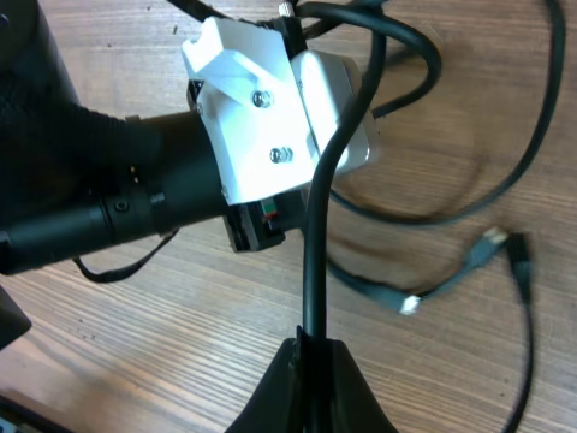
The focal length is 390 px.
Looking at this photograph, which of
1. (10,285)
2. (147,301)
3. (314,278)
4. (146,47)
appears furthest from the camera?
(10,285)

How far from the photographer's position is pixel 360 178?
286 mm

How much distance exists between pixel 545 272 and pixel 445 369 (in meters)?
0.102

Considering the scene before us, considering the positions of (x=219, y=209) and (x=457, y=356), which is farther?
(x=457, y=356)

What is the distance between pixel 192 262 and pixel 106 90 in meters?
0.180

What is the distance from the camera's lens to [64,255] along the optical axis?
0.570 ft

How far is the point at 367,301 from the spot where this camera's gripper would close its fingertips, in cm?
21.7

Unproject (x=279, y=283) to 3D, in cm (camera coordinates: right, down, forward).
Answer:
(-0.7, 5.7, 33.2)

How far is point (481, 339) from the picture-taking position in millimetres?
269

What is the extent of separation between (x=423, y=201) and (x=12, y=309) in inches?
9.33

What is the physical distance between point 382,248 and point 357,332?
0.243ft

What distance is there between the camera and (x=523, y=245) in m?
0.245

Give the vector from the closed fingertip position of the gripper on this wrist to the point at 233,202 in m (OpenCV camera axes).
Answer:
(-0.031, -0.041, 0.084)

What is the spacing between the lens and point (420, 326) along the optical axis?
287mm

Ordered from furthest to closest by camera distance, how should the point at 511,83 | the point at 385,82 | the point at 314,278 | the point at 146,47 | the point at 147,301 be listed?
the point at 147,301, the point at 146,47, the point at 385,82, the point at 511,83, the point at 314,278

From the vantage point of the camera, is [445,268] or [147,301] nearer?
[445,268]

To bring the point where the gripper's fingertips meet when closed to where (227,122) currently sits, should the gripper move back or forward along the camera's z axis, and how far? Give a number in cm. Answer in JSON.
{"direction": "forward", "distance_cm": 6.8}

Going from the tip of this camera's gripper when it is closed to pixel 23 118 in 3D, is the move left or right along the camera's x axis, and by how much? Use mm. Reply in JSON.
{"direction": "left", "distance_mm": 84}

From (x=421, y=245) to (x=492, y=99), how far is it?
10.8 cm

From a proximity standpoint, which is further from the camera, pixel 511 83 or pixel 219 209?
pixel 511 83

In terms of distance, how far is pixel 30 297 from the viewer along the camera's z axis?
48.7cm

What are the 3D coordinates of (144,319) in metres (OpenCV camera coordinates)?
(-0.146, 0.106, 0.411)

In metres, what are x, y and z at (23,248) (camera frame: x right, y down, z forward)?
(-0.106, 0.013, 0.163)

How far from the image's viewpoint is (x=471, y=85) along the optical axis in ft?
0.795

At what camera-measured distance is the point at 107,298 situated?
429mm

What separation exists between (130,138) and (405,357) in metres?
0.249

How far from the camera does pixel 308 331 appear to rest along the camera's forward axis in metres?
0.088
